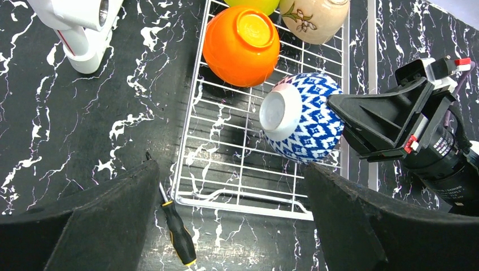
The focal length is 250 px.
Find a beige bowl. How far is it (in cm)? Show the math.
Position in the image: (313, 17)
Opposite edges: (284, 22), (343, 22)
Size in pixels = 343 - 284 = 59 px
Actual size ≈ 9.4 cm
Depth = focal length × actual size / size in pixels = 250 × 9.4 / 59 = 39.8 cm
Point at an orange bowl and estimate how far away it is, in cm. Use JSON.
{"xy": [242, 38], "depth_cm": 30.0}
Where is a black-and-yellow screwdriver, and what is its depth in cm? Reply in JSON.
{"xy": [182, 241], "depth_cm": 30.8}
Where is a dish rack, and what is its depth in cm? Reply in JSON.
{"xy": [233, 177], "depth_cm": 37.1}
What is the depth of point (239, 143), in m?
0.38
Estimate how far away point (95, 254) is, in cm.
8.1
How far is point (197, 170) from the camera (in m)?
0.35
